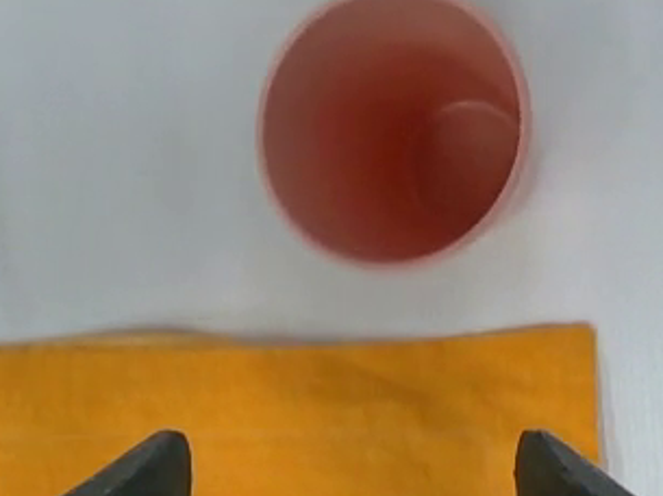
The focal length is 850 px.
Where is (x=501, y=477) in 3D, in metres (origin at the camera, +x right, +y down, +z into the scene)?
(0.075, 0.102, 0.369)

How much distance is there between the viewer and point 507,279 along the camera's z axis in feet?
1.227

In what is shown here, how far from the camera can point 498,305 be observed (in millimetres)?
375

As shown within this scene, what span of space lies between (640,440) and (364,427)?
0.123m

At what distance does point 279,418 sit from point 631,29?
23.4 centimetres

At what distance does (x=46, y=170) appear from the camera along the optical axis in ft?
1.500

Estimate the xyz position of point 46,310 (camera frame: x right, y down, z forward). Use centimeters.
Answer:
(-15.1, 3.4, 45.8)

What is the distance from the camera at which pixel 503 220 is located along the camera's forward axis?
0.374 metres

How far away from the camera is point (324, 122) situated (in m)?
0.304

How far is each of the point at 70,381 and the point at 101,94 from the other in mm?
149

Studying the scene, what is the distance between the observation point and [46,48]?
1.500 feet

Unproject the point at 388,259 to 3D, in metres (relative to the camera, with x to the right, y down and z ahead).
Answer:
(0.019, 0.004, 0.281)

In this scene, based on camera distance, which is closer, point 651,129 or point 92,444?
point 651,129

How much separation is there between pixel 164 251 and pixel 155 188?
0.032 meters

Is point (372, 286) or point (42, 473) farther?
point (42, 473)

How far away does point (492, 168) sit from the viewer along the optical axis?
1.226ft

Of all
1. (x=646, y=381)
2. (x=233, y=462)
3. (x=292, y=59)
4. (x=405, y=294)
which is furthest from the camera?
(x=233, y=462)

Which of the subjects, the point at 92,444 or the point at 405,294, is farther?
the point at 92,444

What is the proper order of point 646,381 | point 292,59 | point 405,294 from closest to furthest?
1. point 292,59
2. point 646,381
3. point 405,294

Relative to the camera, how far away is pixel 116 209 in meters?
0.443

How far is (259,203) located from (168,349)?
0.086 metres

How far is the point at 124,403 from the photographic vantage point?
17.24 inches

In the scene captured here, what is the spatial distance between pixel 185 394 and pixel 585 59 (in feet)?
0.799
